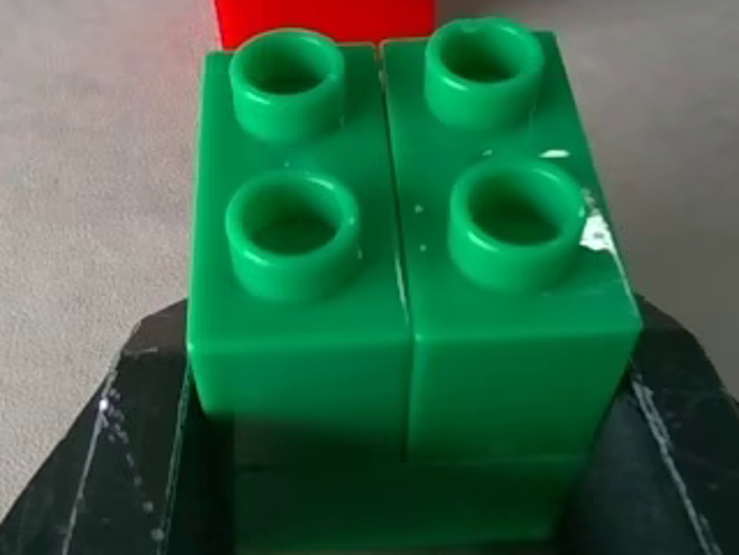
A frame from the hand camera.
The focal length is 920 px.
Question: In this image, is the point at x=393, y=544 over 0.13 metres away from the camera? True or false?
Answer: false

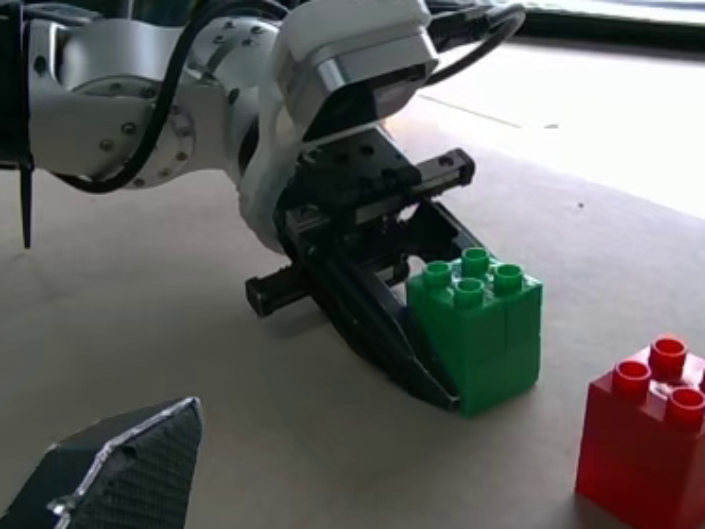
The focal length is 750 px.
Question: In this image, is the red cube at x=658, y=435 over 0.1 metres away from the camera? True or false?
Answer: true

